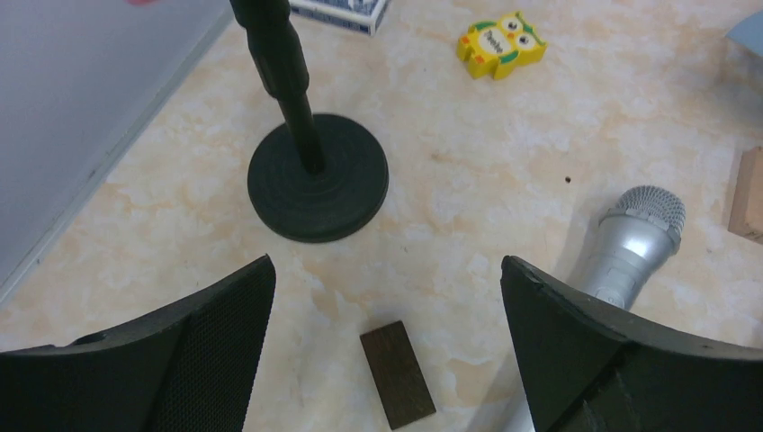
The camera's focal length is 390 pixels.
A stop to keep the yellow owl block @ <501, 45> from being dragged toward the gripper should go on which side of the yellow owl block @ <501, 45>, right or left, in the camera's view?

left

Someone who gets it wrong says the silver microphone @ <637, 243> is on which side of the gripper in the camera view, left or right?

left

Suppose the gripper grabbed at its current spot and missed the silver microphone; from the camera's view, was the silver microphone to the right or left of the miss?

right

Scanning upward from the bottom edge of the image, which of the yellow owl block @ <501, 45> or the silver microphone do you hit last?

the yellow owl block

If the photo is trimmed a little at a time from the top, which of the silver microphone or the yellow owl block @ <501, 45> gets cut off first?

the yellow owl block

